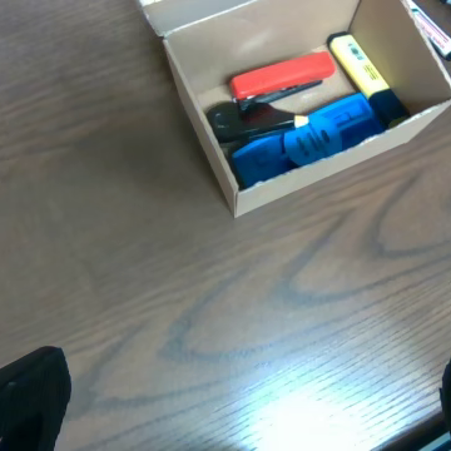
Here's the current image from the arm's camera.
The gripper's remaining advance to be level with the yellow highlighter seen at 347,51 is 362 millimeters.
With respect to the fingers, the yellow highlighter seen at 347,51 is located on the right.
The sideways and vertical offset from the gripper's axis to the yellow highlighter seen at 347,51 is 93 millimeters right and 51 millimeters up.
